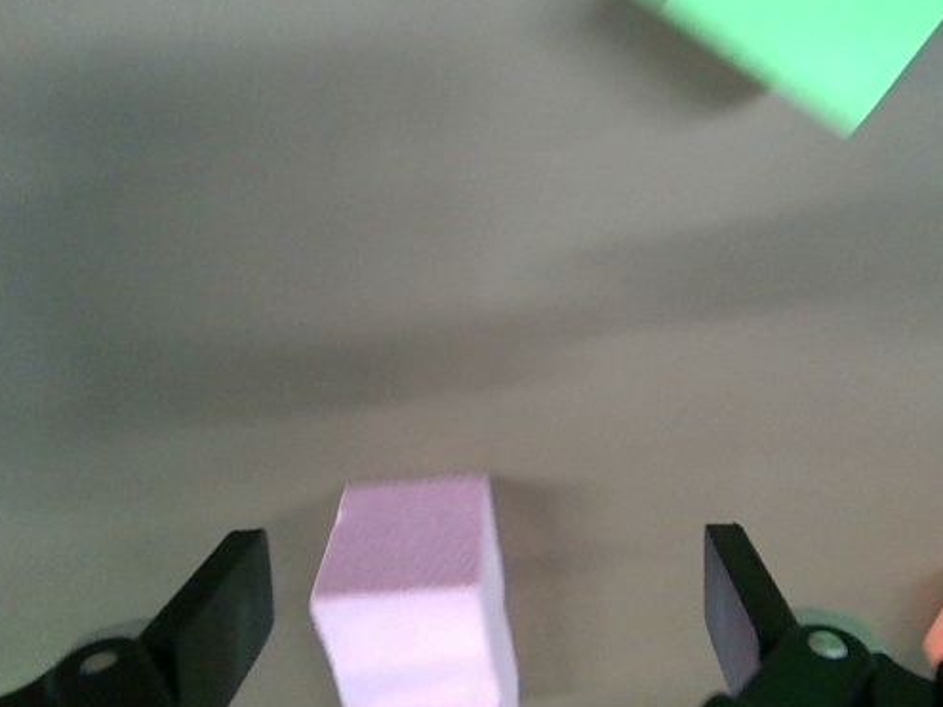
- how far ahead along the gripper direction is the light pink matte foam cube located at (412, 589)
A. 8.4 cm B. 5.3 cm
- A
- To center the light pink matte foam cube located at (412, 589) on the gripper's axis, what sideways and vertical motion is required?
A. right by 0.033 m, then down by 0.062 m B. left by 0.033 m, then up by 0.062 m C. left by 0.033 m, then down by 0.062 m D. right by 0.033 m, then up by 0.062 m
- C
